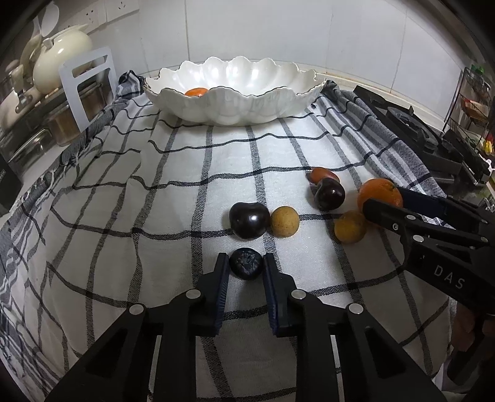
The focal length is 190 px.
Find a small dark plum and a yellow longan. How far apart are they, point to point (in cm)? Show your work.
Small dark plum: pixel (246, 263), depth ≈ 11.7 cm
Yellow longan: pixel (285, 222), depth ≈ 13.2 cm
Difference in the image plane ≈ 3.7 cm
Depth difference = 13.2 − 11.7 = 1.5 cm
Distance = √(difference in the image plane² + depth difference²) = √(3.7² + 1.5²) = 4.0 cm
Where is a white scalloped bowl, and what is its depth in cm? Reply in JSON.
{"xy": [235, 93], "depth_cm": 16.0}
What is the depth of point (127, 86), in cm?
29.9
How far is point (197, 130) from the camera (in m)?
0.236
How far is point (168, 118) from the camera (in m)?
0.248
